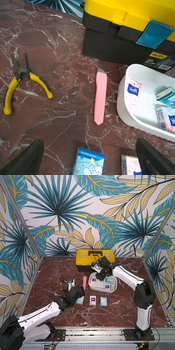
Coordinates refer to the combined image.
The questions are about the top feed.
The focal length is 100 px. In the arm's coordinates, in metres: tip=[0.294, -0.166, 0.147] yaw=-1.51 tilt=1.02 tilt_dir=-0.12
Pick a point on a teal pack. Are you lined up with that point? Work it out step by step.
Teal pack: at (166, 94)
Where the gripper would land if it went straight down: (71, 145)
Offset right in the picture ≈ 0.265 m
Offset up in the picture ≈ 0.125 m
Picture right, in the arm's axes = (cos(yaw), sin(yaw)) = (cos(-1.51), sin(-1.51)) = (0.061, -0.998)
Picture up, in the arm's axes = (-sin(yaw), cos(yaw)) = (0.998, 0.061)
Move = offset right * picture right + offset up * picture up = 0.265 * (0.061, -0.998) + 0.125 * (0.998, 0.061) = (0.141, -0.257) m
Goal = tip + move = (0.294, -0.166) + (0.141, -0.257) = (0.435, -0.423) m
Length of the move = sqrt(0.141^2 + (-0.257)^2) = 0.293 m
Lined up (within 0.02 m)? 0.293 >= 0.02, so no
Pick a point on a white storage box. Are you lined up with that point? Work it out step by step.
White storage box: at (139, 121)
Where the gripper would land if it went straight down: (71, 145)
Offset right in the picture ≈ 0.126 m
Offset up in the picture ≈ 0.040 m
Picture right, in the arm's axes = (cos(yaw), sin(yaw)) = (cos(-1.51), sin(-1.51)) = (0.061, -0.998)
Picture up, in the arm's axes = (-sin(yaw), cos(yaw)) = (0.998, 0.061)
Move = offset right * picture right + offset up * picture up = 0.126 * (0.061, -0.998) + 0.040 * (0.998, 0.061) = (0.048, -0.123) m
Goal = tip + move = (0.294, -0.166) + (0.048, -0.123) = (0.342, -0.289) m
Length of the move = sqrt(0.048^2 + (-0.123)^2) = 0.132 m
Lined up (within 0.02 m)? 0.132 >= 0.02, so no
